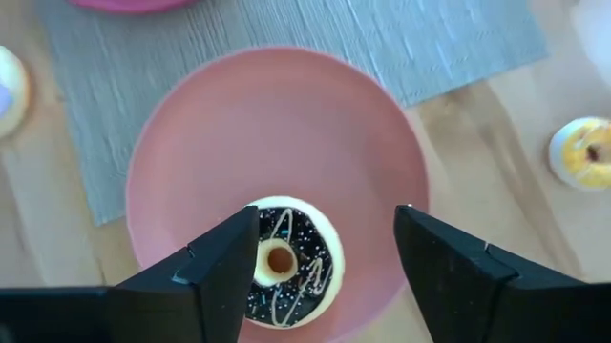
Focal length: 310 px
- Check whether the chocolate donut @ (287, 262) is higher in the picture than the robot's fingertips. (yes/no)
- No.
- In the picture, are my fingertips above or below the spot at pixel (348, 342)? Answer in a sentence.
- In the picture, the fingertips are above the spot at pixel (348, 342).
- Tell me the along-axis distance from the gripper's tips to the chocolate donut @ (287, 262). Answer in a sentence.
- Along the gripper's pointing direction, the chocolate donut @ (287, 262) lies ahead of the fingertips by 0.068 m.
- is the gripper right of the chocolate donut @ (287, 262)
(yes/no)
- Yes
